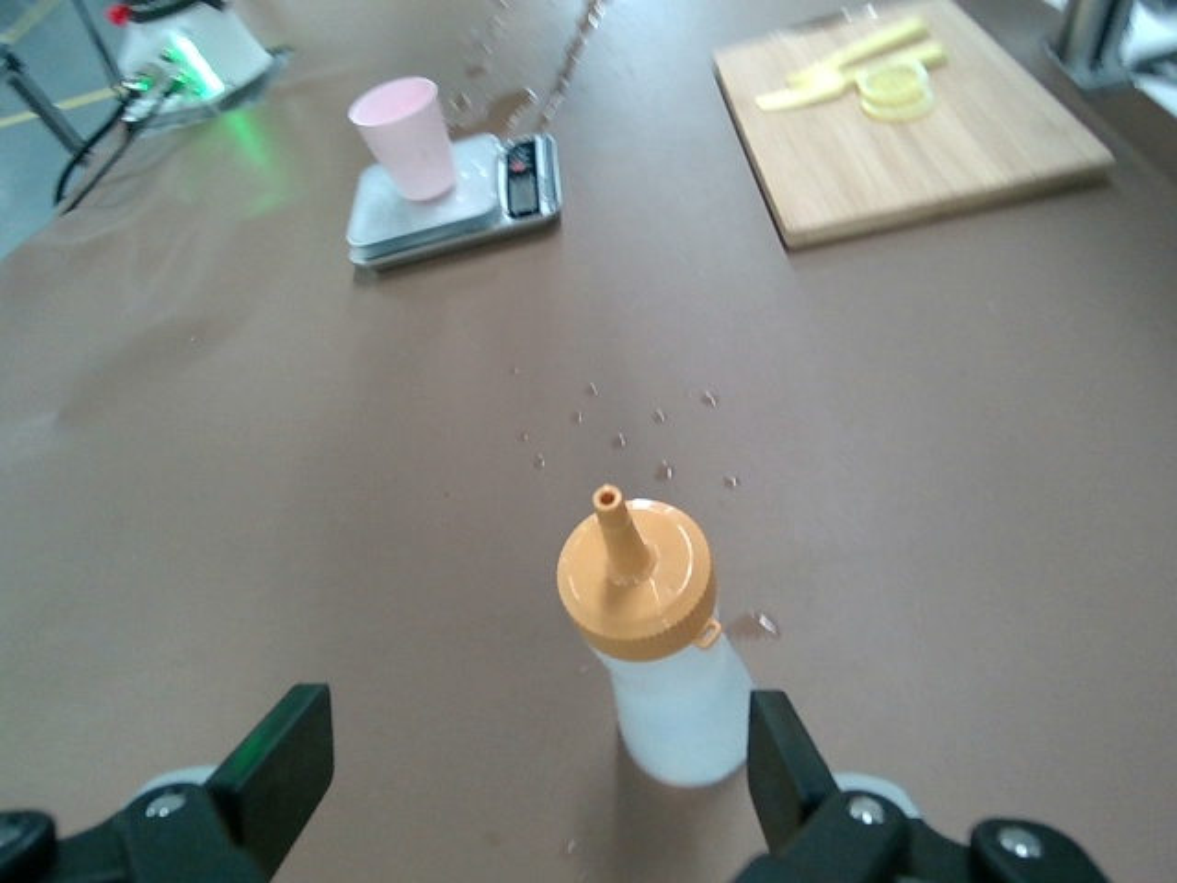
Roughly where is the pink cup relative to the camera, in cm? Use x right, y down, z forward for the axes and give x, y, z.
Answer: (-16.0, -26.8, 58.1)
